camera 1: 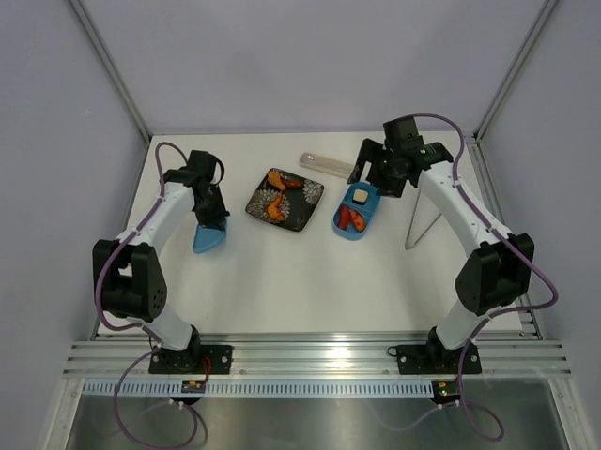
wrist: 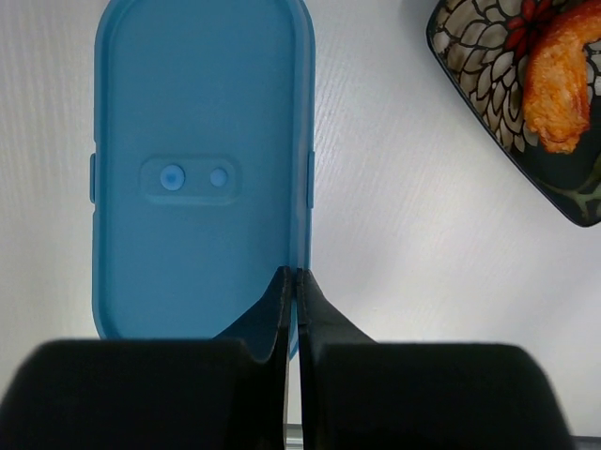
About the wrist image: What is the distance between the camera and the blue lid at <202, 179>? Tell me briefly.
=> It's roughly 6.3 in from the lens.
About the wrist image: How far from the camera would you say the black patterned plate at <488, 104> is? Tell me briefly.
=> 7.8 in.
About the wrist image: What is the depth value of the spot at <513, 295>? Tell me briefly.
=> Its depth is about 12.2 in.
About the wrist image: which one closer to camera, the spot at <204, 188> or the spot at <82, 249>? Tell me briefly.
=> The spot at <204, 188>, I think.
